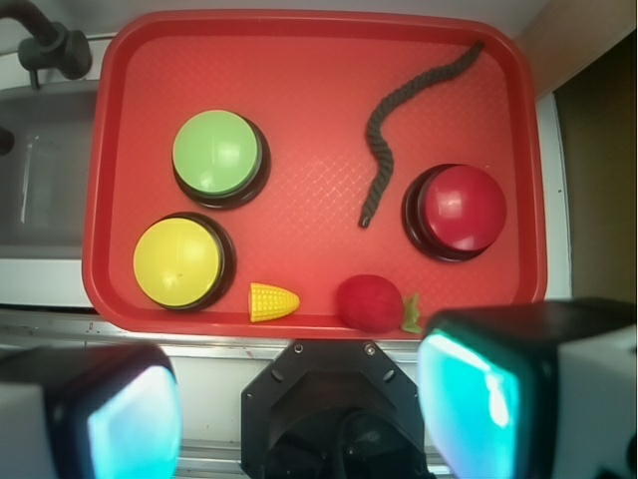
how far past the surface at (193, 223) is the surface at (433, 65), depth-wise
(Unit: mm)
52 mm
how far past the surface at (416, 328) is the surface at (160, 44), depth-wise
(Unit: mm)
44 mm
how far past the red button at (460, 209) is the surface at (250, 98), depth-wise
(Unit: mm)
44 mm
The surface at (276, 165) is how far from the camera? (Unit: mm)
298 mm
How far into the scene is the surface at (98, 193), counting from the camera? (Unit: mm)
284 mm
